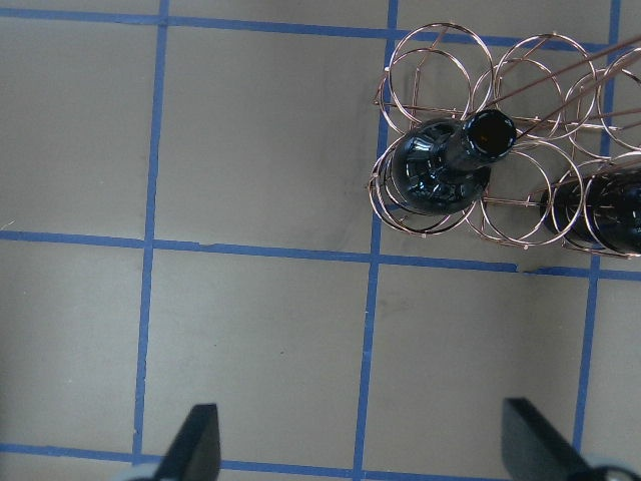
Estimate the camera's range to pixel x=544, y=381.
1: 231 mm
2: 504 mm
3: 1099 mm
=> 2
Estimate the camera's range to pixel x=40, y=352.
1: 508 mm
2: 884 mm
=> 1
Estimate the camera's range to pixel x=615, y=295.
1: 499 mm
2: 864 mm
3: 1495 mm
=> 1
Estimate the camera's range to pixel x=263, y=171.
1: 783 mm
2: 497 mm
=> 2
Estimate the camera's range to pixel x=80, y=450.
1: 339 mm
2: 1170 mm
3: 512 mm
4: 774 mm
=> 3
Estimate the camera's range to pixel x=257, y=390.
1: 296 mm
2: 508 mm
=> 2
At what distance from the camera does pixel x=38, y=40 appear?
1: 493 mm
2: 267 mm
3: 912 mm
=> 1
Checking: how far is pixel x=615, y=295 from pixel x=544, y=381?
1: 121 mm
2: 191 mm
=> 1
